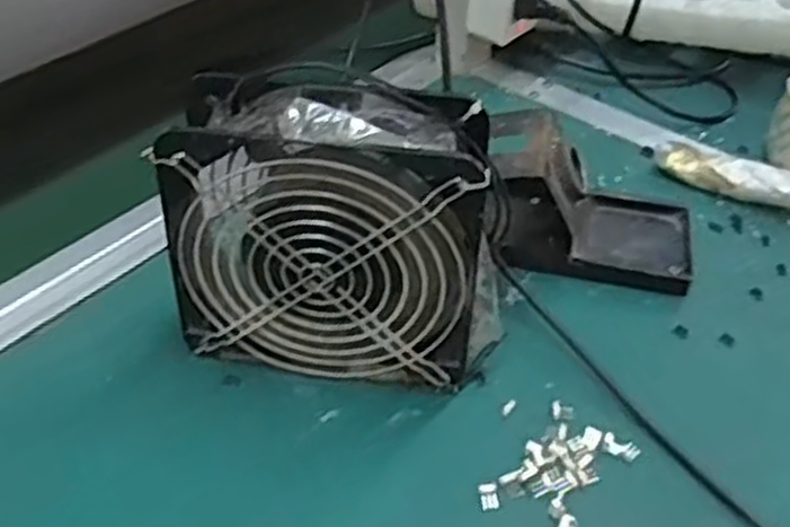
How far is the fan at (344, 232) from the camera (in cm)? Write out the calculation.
Edges: (162, 221), (491, 221)
Real span ≈ 16.3 cm
Span in the image = 491 − 162 = 329 px
Focal length ≈ 880 px
Depth = focal length × real span ÷ span in the image = 880 × 16.3 ÷ 329 = 43.6 cm
